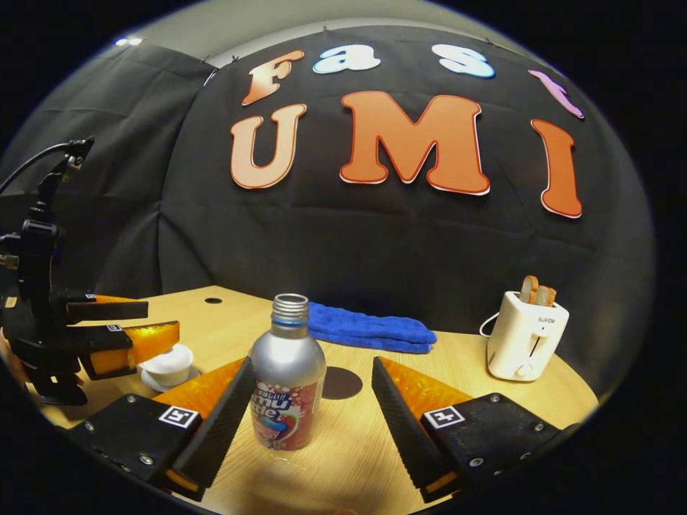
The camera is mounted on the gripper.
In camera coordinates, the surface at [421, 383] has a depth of 11 cm.
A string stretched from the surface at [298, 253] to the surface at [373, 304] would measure 24 cm.
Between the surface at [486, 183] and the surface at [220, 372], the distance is 56 cm.
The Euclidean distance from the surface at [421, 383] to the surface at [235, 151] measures 77 cm.
